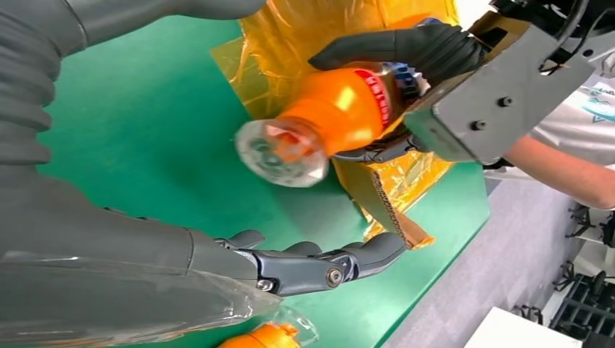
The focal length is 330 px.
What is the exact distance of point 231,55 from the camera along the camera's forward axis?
10.60 inches

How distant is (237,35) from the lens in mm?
267

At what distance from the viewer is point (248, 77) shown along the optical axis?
28.2cm

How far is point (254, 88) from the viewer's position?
28.7 centimetres

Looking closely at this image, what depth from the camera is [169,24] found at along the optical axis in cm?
23.9

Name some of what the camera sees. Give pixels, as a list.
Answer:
- bottle (336, 115)
